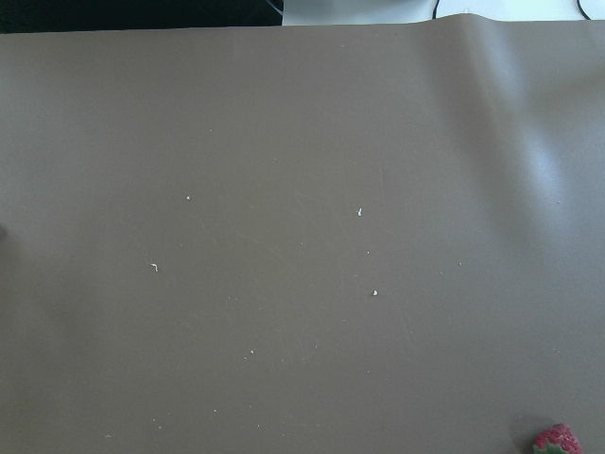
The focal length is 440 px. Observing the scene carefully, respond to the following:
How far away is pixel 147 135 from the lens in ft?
1.255

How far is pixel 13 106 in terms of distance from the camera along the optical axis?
1.236ft

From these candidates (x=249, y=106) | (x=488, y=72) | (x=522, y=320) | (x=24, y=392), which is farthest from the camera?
(x=488, y=72)

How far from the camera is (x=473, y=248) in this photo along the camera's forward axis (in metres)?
0.384

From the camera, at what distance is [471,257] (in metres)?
0.381

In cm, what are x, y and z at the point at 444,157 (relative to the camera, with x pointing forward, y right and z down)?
(41.0, 13.2, -6.7)

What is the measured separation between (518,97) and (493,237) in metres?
0.157

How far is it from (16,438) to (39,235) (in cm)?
14.7

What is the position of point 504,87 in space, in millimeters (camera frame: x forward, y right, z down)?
(445, 204, -144)

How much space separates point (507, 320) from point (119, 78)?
398mm

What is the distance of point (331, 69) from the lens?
16.82 inches

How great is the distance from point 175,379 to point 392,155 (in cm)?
26.4

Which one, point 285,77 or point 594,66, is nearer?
point 285,77

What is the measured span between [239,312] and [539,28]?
1.436ft

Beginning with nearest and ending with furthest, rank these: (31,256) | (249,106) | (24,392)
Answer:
(24,392) → (31,256) → (249,106)

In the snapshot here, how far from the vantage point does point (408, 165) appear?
0.403 meters

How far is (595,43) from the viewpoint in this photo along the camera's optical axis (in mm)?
479

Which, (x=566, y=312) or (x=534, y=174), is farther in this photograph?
(x=534, y=174)

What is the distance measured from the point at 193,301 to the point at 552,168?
0.352 m

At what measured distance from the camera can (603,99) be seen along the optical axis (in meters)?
0.455

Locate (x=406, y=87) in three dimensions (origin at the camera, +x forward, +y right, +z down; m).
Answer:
(0.430, 0.101, -0.139)

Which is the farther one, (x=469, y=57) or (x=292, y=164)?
(x=469, y=57)

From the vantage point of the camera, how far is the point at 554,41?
1.552ft
